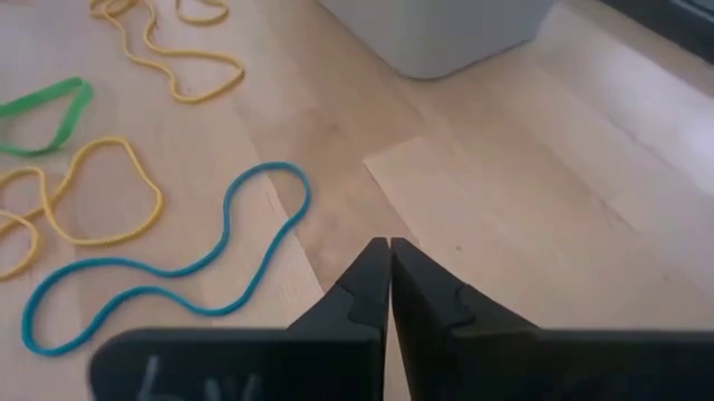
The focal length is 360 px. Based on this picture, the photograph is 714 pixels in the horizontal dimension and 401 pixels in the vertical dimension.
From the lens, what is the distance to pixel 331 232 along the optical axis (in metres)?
0.17

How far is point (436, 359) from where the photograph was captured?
0.221 feet

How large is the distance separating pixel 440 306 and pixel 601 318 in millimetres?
117

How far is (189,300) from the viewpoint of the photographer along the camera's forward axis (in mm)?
149

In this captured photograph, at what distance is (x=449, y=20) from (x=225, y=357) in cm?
20.2

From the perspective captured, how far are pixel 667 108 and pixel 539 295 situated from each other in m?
0.16

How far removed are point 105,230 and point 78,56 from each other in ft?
0.51

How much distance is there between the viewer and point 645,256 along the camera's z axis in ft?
0.52

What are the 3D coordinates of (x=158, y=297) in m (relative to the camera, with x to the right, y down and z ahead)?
(-0.082, 0.040, 0.149)

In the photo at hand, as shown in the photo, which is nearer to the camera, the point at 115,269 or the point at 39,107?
the point at 115,269

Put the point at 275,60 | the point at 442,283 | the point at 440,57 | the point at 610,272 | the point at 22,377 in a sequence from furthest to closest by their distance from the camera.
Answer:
the point at 275,60 → the point at 440,57 → the point at 610,272 → the point at 22,377 → the point at 442,283

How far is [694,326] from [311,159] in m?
0.18

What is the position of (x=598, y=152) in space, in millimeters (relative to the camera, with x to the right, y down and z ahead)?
(131, -27, 194)

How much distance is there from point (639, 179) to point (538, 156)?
1.98 inches

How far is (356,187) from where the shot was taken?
0.18 meters

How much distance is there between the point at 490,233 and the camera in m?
0.17

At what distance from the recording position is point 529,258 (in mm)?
159

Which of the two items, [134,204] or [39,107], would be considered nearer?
[134,204]

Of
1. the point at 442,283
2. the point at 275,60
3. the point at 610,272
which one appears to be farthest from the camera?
the point at 275,60

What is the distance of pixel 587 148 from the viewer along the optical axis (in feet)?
0.64

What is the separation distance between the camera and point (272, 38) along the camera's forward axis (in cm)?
25.5

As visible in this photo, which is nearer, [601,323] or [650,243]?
[601,323]

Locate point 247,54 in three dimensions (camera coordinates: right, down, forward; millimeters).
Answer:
(-74, -101, 245)
